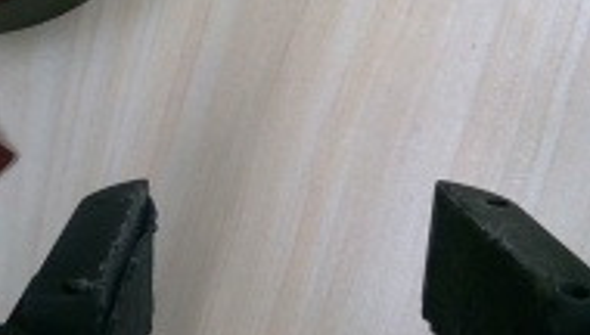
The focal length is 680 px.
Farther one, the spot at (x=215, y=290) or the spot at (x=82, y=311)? the spot at (x=215, y=290)
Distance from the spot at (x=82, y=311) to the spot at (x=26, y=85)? about 145 millimetres
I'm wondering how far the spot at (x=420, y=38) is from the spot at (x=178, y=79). about 72 millimetres
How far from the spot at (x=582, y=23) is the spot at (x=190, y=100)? about 117 millimetres
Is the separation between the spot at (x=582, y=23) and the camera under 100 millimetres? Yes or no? no
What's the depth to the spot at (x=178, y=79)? about 200 millimetres
